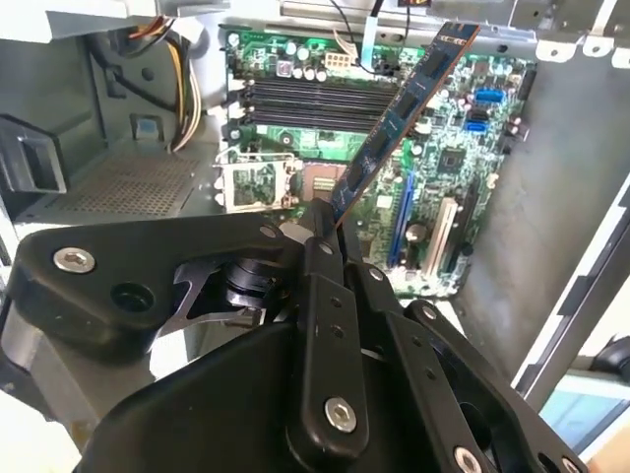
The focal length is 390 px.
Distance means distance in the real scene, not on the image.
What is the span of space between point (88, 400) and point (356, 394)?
0.143 ft

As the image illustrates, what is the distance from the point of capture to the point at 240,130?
0.325 m

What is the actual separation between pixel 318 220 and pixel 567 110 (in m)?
0.236

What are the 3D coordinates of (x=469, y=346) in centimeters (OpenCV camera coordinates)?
(4.2, 3.0, 10.6)

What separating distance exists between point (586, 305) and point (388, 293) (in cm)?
18.4

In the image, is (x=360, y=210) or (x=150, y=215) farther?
(x=360, y=210)

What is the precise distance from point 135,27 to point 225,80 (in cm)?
7.4

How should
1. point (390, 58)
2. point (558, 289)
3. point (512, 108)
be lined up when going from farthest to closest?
point (512, 108) > point (390, 58) > point (558, 289)

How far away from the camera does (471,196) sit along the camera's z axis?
0.358 metres

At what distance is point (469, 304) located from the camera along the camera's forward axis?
0.403 m

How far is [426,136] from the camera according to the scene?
315mm

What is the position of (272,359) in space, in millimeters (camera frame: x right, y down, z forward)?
(-8, 24, 77)

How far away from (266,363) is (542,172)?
0.296 m

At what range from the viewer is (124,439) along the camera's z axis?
5.2 centimetres

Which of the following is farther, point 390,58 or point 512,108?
point 512,108

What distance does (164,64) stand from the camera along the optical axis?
0.305 meters

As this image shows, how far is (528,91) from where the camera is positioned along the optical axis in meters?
0.311

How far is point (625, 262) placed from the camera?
212mm

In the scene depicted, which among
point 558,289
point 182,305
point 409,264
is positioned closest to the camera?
point 182,305

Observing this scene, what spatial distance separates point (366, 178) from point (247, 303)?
63 millimetres

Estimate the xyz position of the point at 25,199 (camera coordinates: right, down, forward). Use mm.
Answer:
(-160, -20, 213)

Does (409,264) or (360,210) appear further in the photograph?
(409,264)

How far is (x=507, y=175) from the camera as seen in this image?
342 millimetres
